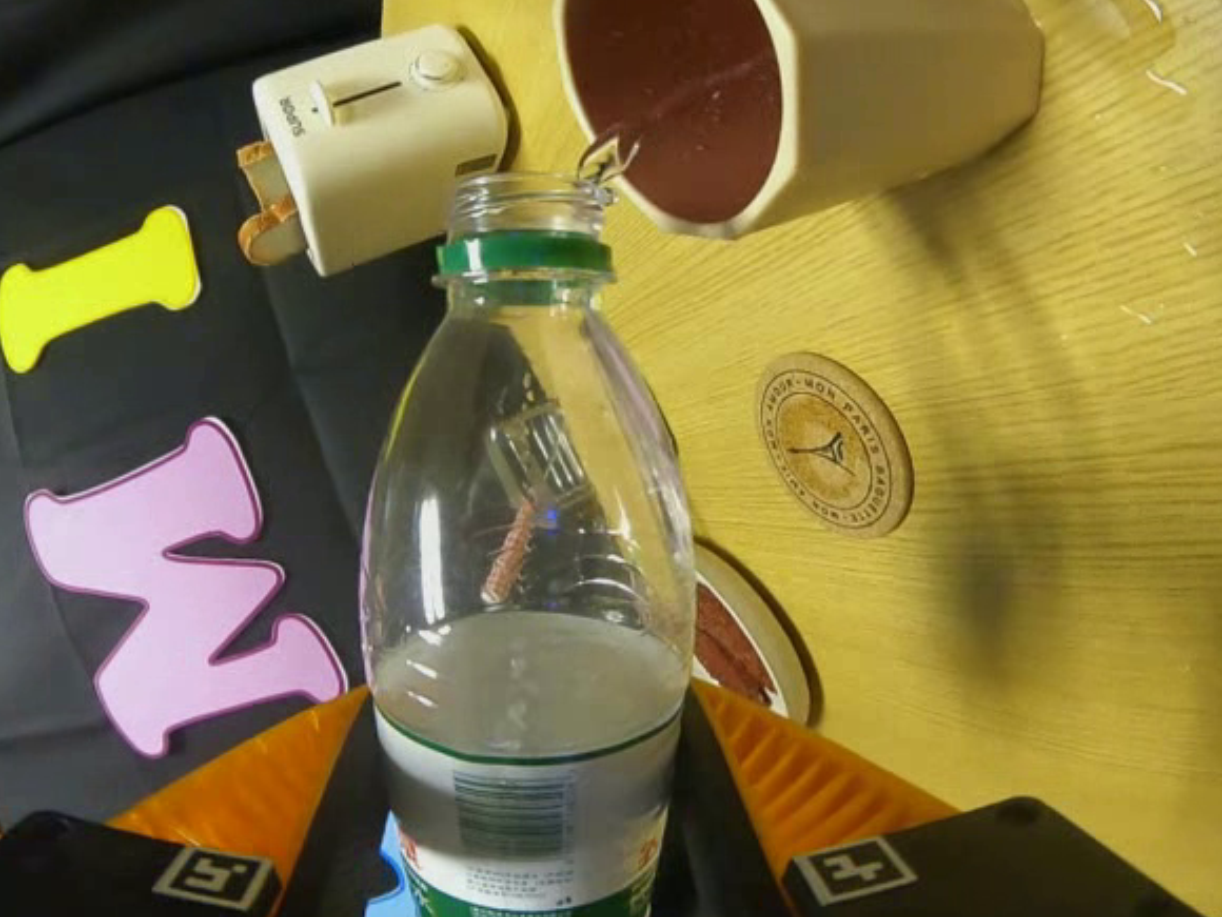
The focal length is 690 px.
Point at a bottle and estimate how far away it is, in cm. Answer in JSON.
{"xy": [527, 574], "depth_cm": 10.4}
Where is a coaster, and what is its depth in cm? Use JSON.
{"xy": [837, 441], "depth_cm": 29.2}
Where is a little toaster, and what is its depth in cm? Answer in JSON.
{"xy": [369, 140], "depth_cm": 39.1}
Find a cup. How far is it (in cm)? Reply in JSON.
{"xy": [795, 64], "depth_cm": 9.1}
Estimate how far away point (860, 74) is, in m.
0.097
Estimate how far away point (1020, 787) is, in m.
0.228
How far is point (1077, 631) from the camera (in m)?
0.186
